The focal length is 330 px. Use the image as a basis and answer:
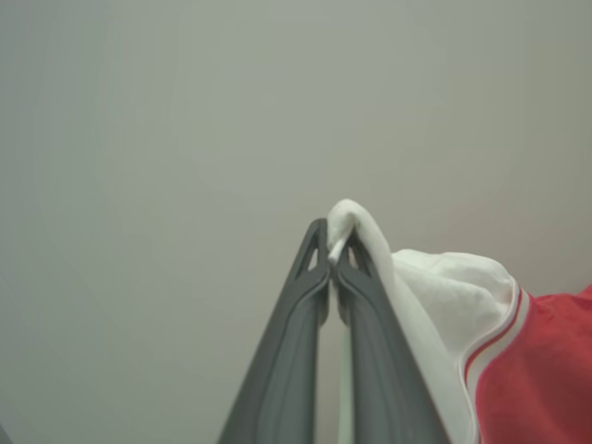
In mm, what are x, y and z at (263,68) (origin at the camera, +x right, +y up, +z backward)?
(-31, 152, -315)

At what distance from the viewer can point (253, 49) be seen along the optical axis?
0.31m

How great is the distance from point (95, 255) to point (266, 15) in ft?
0.98

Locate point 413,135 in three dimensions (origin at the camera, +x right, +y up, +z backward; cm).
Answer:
(12.3, 9.1, -32.6)

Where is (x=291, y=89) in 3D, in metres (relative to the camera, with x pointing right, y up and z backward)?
(-0.004, 0.132, -0.318)

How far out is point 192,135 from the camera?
328 millimetres

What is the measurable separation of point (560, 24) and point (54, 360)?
662 millimetres

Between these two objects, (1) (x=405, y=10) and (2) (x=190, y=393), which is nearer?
(1) (x=405, y=10)

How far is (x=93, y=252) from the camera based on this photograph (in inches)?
13.71

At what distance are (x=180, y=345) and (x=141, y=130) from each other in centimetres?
23.4

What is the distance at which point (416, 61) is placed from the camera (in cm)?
31.1

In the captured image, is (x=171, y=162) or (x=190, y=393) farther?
(x=190, y=393)

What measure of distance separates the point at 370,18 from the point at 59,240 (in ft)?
1.27

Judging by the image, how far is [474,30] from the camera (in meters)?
0.30

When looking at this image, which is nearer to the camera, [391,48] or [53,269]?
[391,48]

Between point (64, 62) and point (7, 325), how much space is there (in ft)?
0.94

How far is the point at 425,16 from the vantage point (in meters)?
0.30

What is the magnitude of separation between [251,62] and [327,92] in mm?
81

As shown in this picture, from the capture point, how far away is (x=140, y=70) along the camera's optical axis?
0.32 metres

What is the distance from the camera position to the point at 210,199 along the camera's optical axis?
339 mm

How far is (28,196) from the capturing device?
34.2cm
